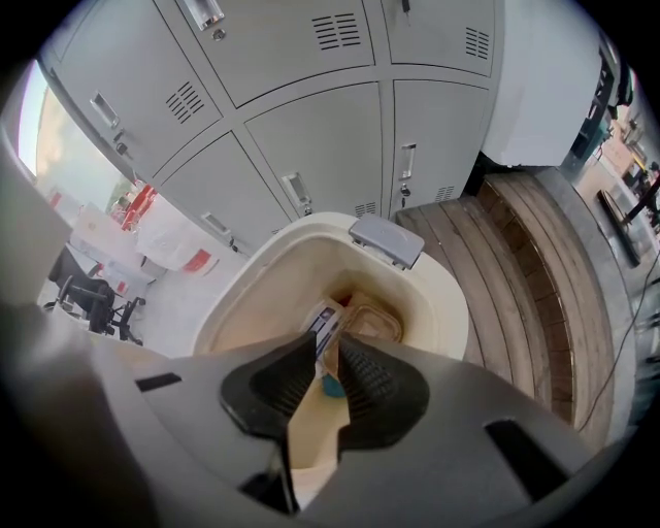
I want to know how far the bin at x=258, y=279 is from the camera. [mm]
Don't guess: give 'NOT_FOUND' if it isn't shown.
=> 169 millimetres
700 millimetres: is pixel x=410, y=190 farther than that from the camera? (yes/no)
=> No
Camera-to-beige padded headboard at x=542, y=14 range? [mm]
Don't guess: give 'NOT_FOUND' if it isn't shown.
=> NOT_FOUND
